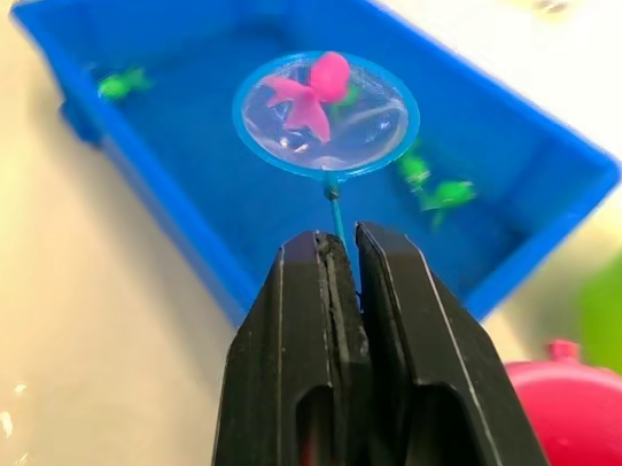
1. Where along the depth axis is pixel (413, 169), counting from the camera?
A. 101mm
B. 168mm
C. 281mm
C
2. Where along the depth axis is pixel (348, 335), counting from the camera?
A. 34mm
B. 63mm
B
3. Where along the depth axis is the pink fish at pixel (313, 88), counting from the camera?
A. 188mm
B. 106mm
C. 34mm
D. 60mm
A
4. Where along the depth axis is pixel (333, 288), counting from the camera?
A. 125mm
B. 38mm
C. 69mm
C
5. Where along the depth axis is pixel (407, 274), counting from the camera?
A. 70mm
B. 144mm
A
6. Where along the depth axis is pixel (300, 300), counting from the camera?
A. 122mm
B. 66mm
B
